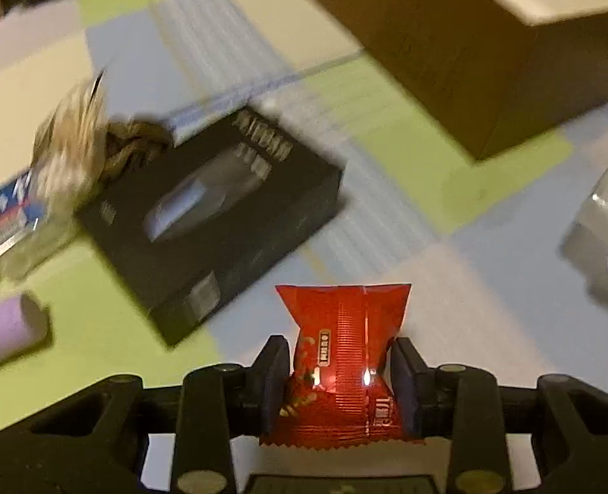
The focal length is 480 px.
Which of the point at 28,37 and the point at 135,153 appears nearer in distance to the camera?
the point at 135,153

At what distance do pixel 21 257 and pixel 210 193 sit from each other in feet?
0.39

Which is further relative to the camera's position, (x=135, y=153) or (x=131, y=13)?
(x=131, y=13)

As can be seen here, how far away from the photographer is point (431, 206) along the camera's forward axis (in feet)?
0.92

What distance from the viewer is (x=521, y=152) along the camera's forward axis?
1.011 ft

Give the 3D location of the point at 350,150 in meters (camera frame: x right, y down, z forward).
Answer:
(0.030, -0.063, 0.303)

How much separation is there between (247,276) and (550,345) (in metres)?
0.17

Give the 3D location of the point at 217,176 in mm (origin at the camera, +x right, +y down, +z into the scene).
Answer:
(-44, -35, 236)

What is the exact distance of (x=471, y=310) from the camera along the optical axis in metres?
0.25

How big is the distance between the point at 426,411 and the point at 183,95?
0.967 ft

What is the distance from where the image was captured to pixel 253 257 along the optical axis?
9.10 inches

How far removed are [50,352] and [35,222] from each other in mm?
71

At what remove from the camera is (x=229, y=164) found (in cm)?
24.1

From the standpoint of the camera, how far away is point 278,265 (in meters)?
0.26

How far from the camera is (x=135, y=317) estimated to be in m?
0.24

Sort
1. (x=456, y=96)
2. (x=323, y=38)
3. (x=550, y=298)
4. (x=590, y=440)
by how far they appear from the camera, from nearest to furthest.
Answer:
(x=590, y=440), (x=550, y=298), (x=456, y=96), (x=323, y=38)

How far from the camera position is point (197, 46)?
0.36 meters

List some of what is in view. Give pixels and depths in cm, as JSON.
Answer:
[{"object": "red crinkled foil snack packet", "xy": [342, 355], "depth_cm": 14.1}]
